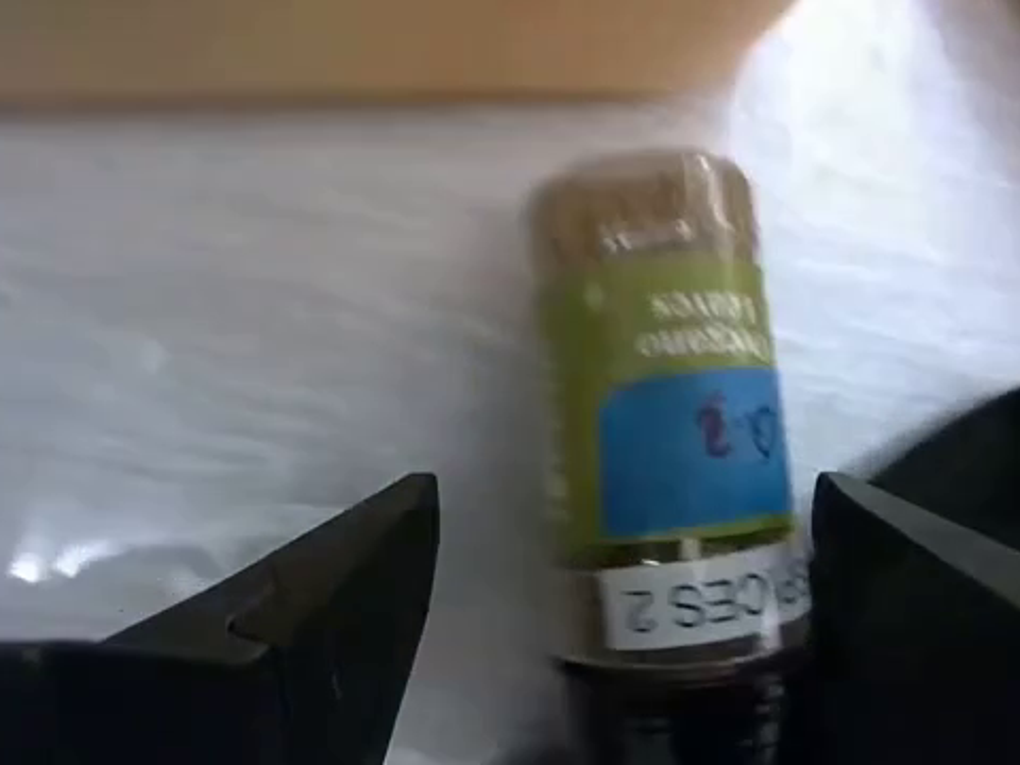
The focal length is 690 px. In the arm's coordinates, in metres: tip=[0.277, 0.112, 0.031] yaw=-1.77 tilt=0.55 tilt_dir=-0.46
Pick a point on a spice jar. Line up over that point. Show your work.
Spice jar: at (661, 394)
Where the gripper would land: (633, 508)
Error right in the image ≈ 0.004 m
Error up in the image ≈ 0.018 m
Image right, in the arm's axes = (cos(yaw), sin(yaw)) = (cos(-1.77), sin(-1.77)) = (-0.198, -0.980)
Image up, in the arm's axes = (-sin(yaw), cos(yaw)) = (0.980, -0.198)
Move = error right × image right + error up × image up = 0.004 × (-0.198, -0.980) + 0.018 × (0.980, -0.198) = (0.017, -0.007) m
Target = tip + move = (0.277, 0.112) + (0.017, -0.007) = (0.294, 0.105) m
Distance to move = √(0.017² + (-0.007)²) = 0.018 m
Lined up before the move (within 0.02 m)? 0.018 < 0.02, so yes
